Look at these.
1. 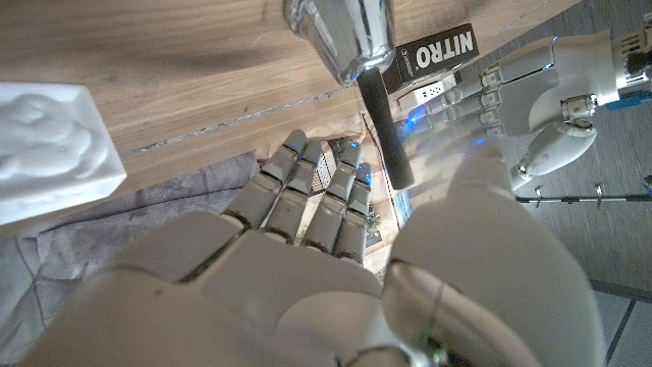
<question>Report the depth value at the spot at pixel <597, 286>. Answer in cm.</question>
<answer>149 centimeters</answer>
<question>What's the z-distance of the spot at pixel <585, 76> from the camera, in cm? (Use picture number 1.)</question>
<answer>21 centimeters</answer>
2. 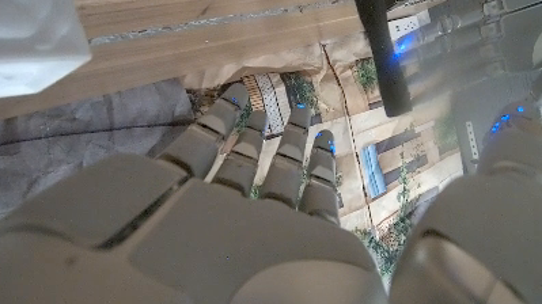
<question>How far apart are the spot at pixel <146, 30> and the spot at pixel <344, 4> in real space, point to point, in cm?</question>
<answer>27 centimeters</answer>
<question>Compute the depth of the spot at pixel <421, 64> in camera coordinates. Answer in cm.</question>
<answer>34 centimeters</answer>
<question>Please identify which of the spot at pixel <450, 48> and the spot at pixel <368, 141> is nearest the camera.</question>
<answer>the spot at pixel <450, 48></answer>
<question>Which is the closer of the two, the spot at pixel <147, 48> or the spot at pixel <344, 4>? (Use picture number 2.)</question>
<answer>the spot at pixel <147, 48></answer>
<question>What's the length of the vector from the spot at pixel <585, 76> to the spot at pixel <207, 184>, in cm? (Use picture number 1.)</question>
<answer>60 centimeters</answer>
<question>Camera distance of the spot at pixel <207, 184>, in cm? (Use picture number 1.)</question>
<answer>51 centimeters</answer>
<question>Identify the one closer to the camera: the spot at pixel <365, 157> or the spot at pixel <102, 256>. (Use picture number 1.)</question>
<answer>the spot at pixel <102, 256></answer>
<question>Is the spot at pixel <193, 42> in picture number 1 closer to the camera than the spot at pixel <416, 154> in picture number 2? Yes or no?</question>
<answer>yes</answer>
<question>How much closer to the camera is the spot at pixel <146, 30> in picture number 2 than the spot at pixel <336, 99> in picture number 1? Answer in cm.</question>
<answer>13 centimeters</answer>
